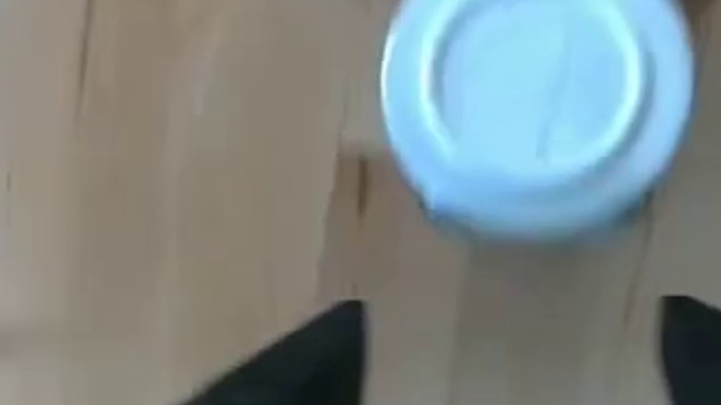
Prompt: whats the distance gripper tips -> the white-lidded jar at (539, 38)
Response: Around 4.4 centimetres, I'd say.

